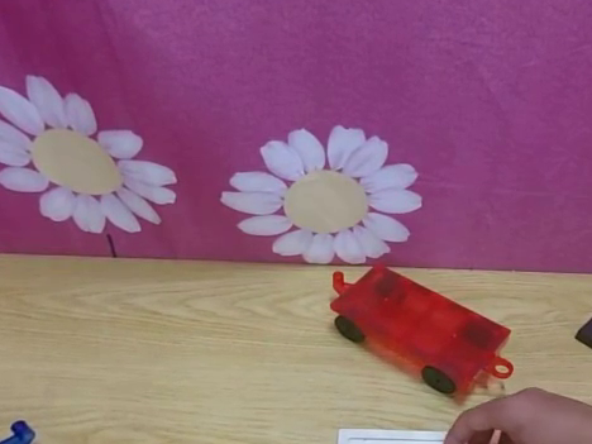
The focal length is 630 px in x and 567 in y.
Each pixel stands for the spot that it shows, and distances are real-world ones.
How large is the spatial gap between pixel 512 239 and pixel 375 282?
151mm

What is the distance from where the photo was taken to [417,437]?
503 mm

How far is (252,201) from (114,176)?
0.420ft

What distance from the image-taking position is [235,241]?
0.658 metres

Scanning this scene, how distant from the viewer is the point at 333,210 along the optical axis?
0.612 m

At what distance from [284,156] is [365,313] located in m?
0.172

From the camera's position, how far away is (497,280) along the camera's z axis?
637 millimetres

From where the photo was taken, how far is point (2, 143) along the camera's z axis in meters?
0.605

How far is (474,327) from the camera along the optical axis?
21.59 inches

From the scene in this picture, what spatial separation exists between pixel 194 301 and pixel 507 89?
37.1 centimetres

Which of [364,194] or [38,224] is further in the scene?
[38,224]

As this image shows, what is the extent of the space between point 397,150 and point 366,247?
13.6 centimetres

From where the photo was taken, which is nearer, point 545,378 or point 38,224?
point 545,378

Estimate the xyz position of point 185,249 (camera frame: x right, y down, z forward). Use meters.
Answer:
(-0.113, 0.033, 0.684)

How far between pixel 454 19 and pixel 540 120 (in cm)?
12.3

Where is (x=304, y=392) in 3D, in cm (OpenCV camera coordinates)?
(0.8, 16.6, 55.0)

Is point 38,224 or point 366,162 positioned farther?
point 38,224

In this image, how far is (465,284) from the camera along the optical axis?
63.6 cm

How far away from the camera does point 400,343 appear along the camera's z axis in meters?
0.547

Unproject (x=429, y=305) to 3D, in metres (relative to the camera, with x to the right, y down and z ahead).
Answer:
(0.125, 0.087, 0.577)

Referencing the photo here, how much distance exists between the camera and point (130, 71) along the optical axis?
1.628 feet
